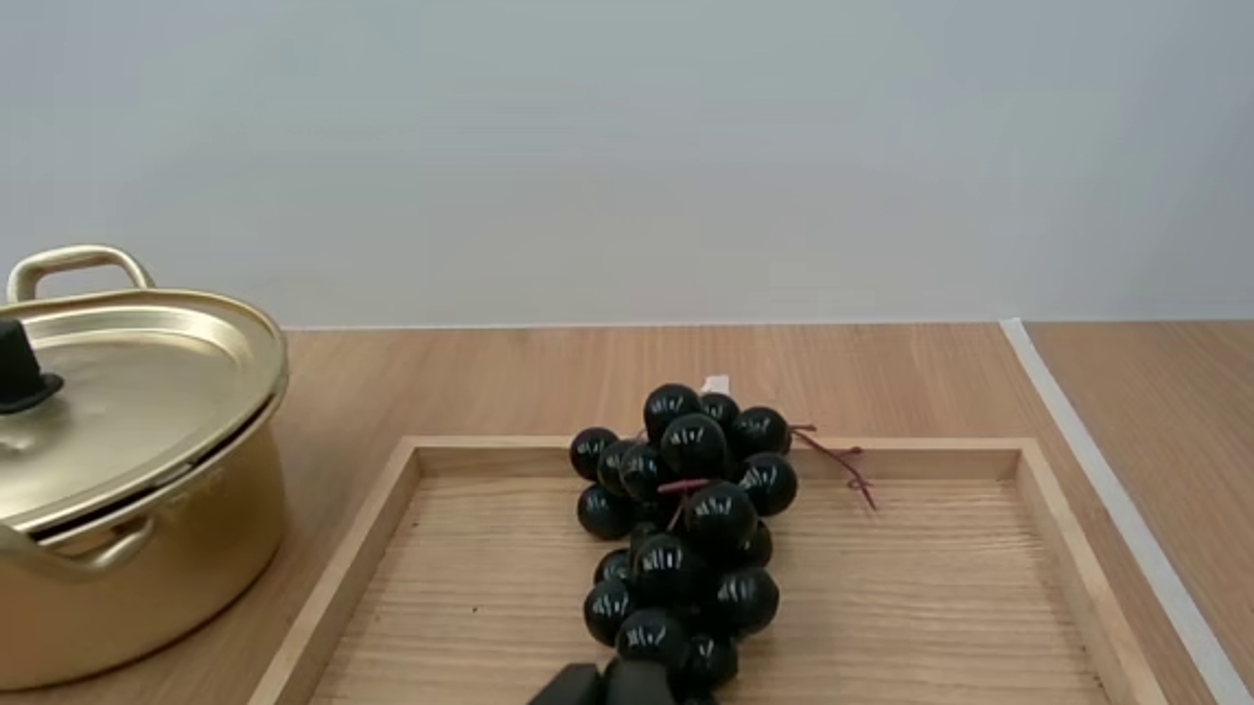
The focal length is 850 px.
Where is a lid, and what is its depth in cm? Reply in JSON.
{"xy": [167, 373], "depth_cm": 30.7}
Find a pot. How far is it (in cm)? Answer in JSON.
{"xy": [143, 515], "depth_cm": 25.3}
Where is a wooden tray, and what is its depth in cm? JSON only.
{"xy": [950, 682], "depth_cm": 26.4}
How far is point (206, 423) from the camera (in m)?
0.28
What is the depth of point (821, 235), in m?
0.45
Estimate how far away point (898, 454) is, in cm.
34.0
